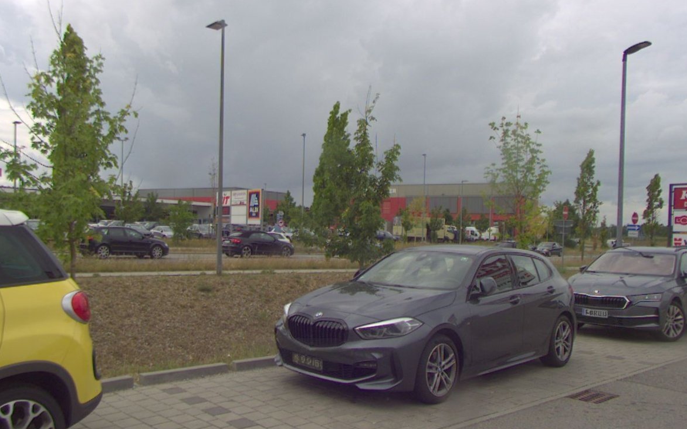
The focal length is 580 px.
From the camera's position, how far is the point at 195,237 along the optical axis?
49.2m

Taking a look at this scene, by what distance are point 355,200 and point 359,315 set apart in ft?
27.5

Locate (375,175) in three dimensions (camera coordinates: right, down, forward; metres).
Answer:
(0.72, -0.88, 14.00)

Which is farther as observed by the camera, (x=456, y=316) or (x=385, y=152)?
(x=385, y=152)

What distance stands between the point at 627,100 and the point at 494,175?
5782 mm

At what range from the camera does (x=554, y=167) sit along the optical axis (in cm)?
1939

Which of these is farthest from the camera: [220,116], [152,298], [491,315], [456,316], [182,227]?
[182,227]

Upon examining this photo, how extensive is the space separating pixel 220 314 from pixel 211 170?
3131 centimetres

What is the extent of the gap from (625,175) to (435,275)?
883cm

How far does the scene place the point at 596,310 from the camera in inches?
383

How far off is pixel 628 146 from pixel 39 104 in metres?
12.8

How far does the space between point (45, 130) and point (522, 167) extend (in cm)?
1446

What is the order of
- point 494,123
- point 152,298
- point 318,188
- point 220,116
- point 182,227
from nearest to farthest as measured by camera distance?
point 152,298 < point 220,116 < point 494,123 < point 318,188 < point 182,227

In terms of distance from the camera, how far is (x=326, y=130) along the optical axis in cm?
2521

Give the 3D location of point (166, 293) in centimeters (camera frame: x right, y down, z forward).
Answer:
(-442, 190, 1412)

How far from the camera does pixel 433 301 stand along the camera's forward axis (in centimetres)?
556

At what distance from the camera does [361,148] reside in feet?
46.8

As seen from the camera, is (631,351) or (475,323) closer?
(475,323)

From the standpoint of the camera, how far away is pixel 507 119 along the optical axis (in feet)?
63.1

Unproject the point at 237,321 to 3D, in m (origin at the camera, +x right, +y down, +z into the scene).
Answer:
(-2.65, 2.58, 14.27)

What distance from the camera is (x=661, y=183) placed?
46.2 m

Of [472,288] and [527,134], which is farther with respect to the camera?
[527,134]

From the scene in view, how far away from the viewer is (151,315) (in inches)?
513
